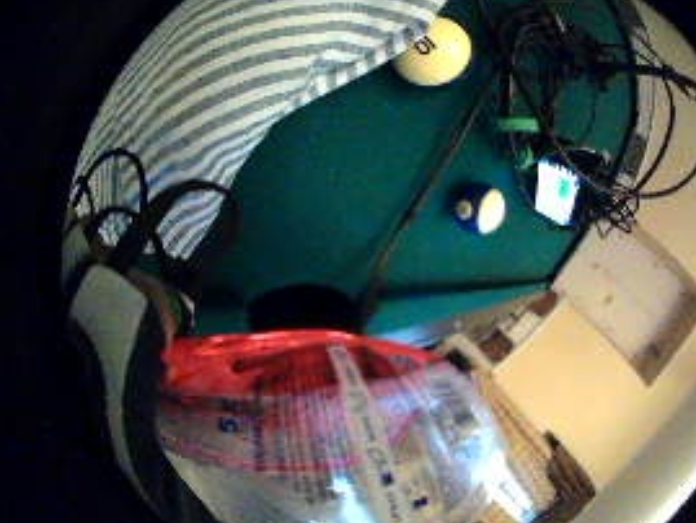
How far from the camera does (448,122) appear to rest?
0.137 metres

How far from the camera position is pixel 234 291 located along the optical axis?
175 mm

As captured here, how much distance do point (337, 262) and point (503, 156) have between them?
24.0cm

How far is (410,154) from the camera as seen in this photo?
0.488 feet

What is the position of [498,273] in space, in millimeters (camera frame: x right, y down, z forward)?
(313, 26, 338)

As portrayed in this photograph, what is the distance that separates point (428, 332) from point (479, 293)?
0.381 ft

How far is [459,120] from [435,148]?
0.039 metres

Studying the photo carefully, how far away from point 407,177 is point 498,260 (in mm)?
285

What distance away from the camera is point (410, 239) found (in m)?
0.209

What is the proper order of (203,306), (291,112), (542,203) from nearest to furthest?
(291,112) → (203,306) → (542,203)

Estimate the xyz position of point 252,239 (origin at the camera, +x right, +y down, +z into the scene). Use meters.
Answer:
(-0.080, -0.018, 0.155)

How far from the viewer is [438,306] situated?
255 millimetres

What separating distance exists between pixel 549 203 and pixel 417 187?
246 millimetres

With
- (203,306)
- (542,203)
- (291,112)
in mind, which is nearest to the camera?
(291,112)

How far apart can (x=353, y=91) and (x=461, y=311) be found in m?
0.340

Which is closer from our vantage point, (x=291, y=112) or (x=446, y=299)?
(x=291, y=112)

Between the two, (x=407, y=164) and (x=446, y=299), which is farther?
(x=446, y=299)

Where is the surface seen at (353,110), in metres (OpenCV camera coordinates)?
(0.000, -0.109, 0.118)

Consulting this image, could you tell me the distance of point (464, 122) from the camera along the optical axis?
5.00 inches

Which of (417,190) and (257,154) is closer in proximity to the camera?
(257,154)

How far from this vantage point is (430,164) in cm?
15.9

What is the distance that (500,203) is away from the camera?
0.157 m

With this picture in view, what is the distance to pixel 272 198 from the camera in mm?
142
